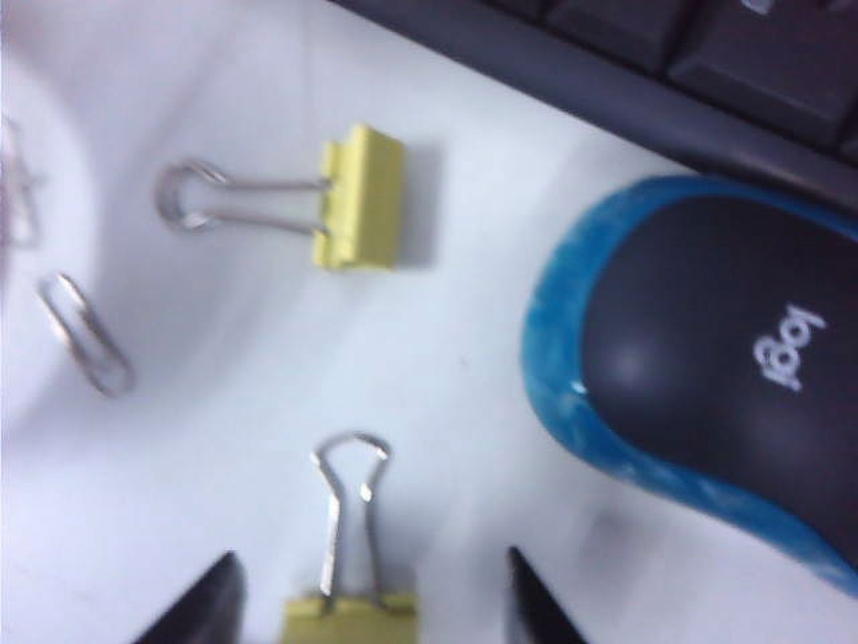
**how much to nudge the hand left or right for the black keyboard located at [644, 52]**
4.4 cm to the right.

**Robot, is the paper clip located at [83, 333] under 3 cm from your finger tips? Yes or no?**
No.

**Question for the scene: gripper goes 6.9 cm ahead in its facing direction — is the black keyboard located at [644, 52] still beyond it? Yes or no?**
No.

**How long is a straight line from the fingertips to the blue-edged mouse located at [709, 362]?**
About 5.8 cm.

